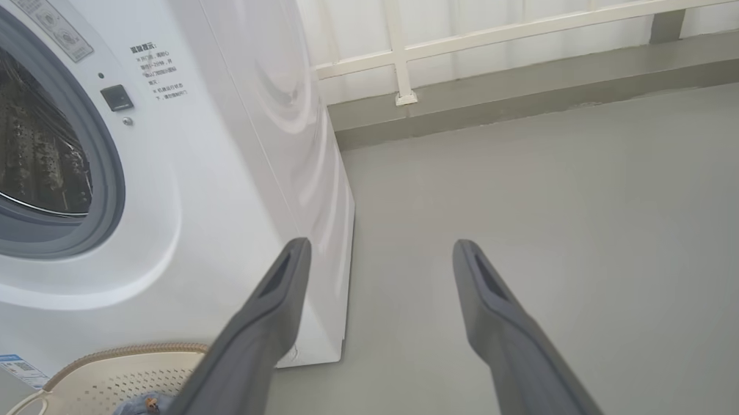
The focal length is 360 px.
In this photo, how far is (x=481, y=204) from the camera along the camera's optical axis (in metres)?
0.85

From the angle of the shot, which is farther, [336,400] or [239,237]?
[336,400]

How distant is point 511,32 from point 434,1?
26.6 centimetres

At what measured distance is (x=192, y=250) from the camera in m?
0.42

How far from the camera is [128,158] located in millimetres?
377

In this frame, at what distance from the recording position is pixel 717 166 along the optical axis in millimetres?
766

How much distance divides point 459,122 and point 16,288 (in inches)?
44.00

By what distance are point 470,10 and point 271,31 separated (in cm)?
88.8

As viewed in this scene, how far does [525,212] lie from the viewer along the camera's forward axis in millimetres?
792

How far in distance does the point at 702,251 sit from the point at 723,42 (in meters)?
0.95

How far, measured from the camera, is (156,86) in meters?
0.31

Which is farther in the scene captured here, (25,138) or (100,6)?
(25,138)

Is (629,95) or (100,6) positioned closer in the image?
(100,6)

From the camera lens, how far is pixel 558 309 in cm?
58.4

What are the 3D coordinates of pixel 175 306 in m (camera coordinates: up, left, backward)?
(-0.136, 0.267, -0.484)

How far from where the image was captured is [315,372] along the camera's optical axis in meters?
0.59

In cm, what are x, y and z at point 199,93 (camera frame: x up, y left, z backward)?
(10.0, 14.9, -31.7)

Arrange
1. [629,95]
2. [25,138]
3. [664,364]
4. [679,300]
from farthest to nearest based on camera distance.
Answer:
[629,95] → [25,138] → [679,300] → [664,364]

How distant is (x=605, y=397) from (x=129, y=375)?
699mm

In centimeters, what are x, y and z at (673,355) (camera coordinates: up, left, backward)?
(-20.9, -42.7, -48.0)

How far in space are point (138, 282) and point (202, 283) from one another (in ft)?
0.32

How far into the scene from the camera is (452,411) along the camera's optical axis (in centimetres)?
49.2

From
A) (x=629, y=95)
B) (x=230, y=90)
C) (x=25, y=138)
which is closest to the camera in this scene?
(x=230, y=90)
